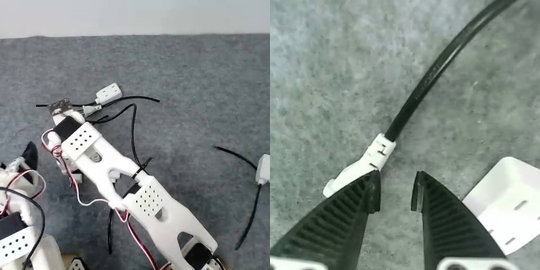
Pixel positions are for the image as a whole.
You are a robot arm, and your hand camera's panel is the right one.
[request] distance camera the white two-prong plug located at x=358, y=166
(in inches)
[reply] 5.2 in
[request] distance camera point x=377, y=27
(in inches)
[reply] 4.4 in
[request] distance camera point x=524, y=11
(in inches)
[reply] 4.3 in
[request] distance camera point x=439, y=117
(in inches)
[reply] 5.0 in
